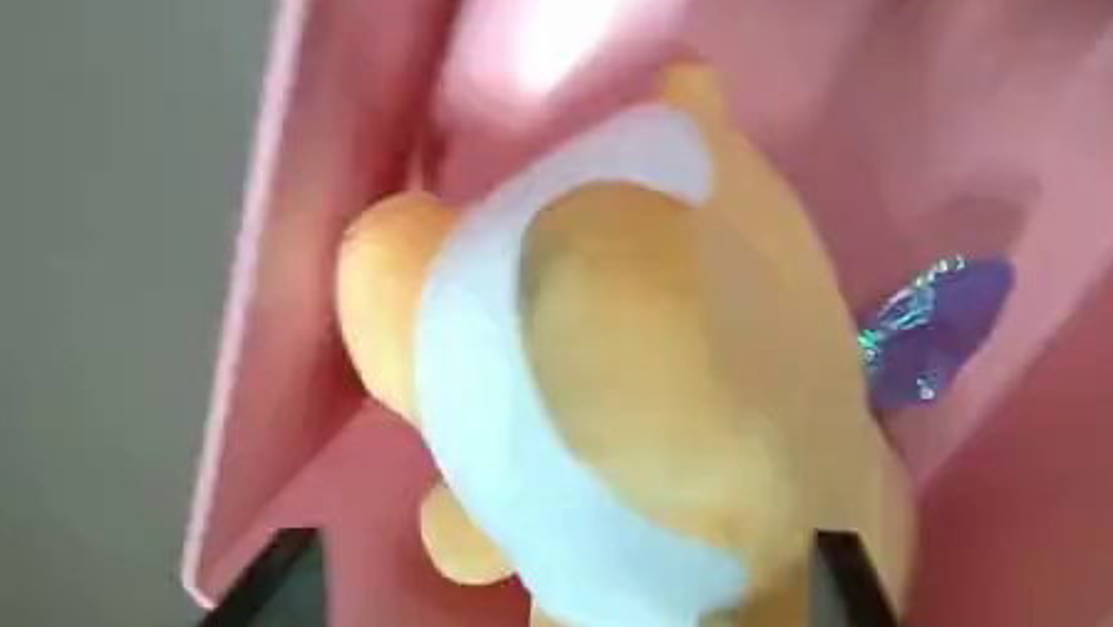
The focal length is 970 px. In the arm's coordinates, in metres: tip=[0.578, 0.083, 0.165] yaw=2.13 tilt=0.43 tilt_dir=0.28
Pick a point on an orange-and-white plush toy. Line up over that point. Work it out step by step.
Orange-and-white plush toy: at (645, 405)
Spot straight below the gripper: (589, 484)
Error right in the picture ≈ 0.009 m
Error up in the picture ≈ 0.014 m
Picture right, in the arm's axes = (cos(yaw), sin(yaw)) = (cos(2.13), sin(2.13)) = (-0.531, 0.848)
Picture up, in the arm's axes = (-sin(yaw), cos(yaw)) = (-0.848, -0.531)
Move = error right × picture right + error up × picture up = 0.009 × (-0.531, 0.848) + 0.014 × (-0.848, -0.531) = (-0.017, 0.000) m
Target = tip + move = (0.578, 0.083) + (-0.017, 0.000) = (0.561, 0.083) m
Distance to move = √((-0.017)² + 0.000²) = 0.017 m
Lined up to begin with (within 0.02 m)? 0.017 < 0.02, so yes
